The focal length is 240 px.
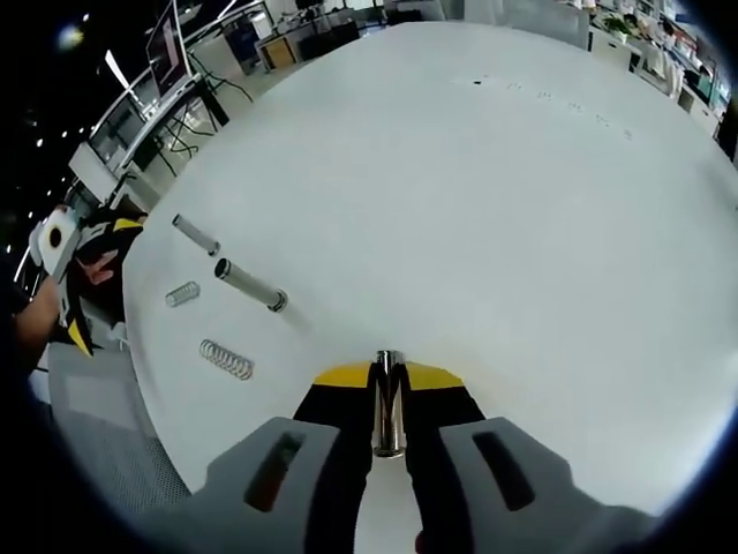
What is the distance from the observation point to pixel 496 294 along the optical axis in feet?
0.422

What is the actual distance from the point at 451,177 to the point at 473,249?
7.0 cm

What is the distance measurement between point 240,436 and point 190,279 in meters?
0.166

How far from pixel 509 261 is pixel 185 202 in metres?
0.434

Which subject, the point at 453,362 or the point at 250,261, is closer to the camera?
the point at 453,362

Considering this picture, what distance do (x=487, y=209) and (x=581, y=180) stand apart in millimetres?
111

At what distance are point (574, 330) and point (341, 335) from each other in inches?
5.49

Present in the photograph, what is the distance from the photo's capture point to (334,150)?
0.780 ft

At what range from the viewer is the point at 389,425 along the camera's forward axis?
9.8 cm

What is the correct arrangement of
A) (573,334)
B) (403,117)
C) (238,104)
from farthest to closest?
1. (238,104)
2. (403,117)
3. (573,334)

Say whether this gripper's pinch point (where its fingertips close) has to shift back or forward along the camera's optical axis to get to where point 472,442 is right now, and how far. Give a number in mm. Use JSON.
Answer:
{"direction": "back", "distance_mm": 76}

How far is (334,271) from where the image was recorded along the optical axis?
0.161 m

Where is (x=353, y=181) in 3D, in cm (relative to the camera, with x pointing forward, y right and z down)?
(20.3, -2.3, -7.2)

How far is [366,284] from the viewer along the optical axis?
151mm

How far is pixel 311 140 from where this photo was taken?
26.5cm

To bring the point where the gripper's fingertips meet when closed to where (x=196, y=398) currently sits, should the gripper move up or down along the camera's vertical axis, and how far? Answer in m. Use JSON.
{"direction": "down", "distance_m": 0.046}

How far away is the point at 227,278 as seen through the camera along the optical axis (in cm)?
11.3

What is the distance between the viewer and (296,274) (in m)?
0.167

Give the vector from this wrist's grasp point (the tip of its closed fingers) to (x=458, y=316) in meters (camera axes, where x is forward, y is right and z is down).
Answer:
(0.003, 0.039, -0.033)

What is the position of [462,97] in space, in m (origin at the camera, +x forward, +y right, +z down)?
(0.255, 0.110, -0.221)

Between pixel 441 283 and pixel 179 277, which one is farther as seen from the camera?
pixel 179 277

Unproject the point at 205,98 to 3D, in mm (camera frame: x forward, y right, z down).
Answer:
(529, -599, -571)

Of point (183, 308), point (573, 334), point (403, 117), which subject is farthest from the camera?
point (403, 117)

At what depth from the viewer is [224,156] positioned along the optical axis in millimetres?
329

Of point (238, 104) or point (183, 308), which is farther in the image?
point (238, 104)

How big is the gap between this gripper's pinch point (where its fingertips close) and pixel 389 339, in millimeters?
21

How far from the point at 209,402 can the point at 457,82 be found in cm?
48.7
